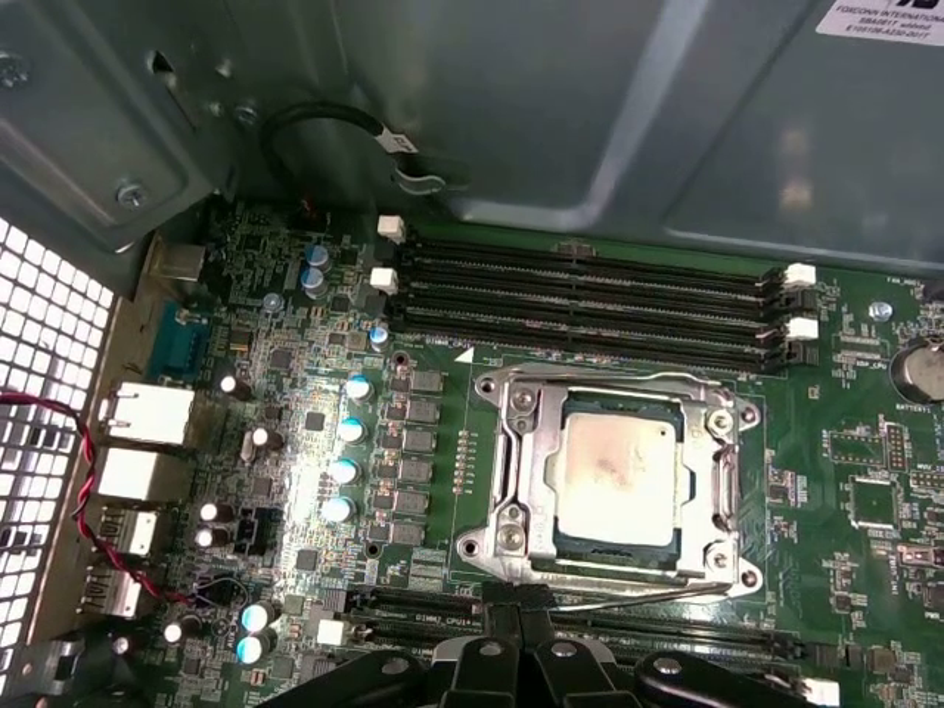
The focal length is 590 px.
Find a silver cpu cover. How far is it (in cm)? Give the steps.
Pixel: (614, 478)
Edge pixels: (607, 593), (622, 375)
Size in the image = √((622 − 607)² + (593 − 375)²) = 219 px
Real size ≈ 7.4 cm
Depth = focal length × real size / size in the image = 590 × 7.4 / 219 = 19.9 cm
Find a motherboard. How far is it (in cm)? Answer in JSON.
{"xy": [440, 419], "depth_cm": 20.5}
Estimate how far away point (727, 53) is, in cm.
13.6
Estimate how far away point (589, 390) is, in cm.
20.6
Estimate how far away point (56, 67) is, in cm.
11.5
